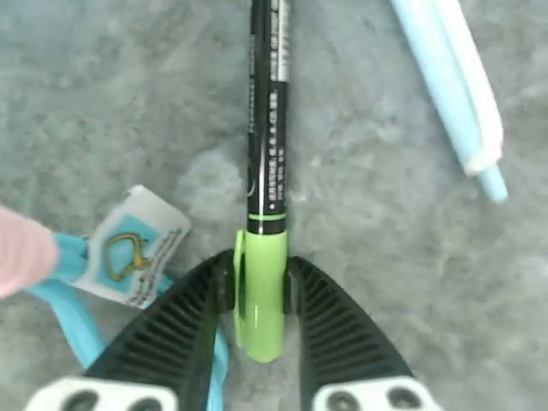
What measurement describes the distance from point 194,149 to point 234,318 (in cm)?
5.9

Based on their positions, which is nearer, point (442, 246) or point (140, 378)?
point (140, 378)

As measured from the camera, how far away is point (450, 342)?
0.130m

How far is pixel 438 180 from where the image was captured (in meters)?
0.119

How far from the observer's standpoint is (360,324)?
98mm

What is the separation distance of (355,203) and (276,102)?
4.0 cm

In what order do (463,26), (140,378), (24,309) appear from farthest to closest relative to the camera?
(24,309) → (463,26) → (140,378)

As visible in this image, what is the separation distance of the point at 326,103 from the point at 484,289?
79mm

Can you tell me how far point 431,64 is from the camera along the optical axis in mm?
108

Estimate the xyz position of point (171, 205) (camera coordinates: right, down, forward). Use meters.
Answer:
(-0.035, 0.000, 0.123)

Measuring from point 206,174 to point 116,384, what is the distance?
66 mm

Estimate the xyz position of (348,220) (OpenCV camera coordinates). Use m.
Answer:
(0.022, 0.005, 0.123)

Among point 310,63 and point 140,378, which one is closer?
point 140,378

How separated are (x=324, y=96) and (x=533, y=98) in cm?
6.1

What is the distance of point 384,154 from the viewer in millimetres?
119

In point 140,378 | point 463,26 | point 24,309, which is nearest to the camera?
point 140,378

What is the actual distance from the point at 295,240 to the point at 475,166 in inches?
2.30

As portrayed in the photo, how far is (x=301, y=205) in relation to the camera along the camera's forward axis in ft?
0.407

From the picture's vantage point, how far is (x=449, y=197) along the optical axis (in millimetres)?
120

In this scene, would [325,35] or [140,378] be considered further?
[325,35]

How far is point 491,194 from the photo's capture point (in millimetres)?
118

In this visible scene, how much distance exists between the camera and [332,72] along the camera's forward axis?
0.115 meters

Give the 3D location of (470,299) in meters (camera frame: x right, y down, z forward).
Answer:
(0.062, 0.030, 0.126)
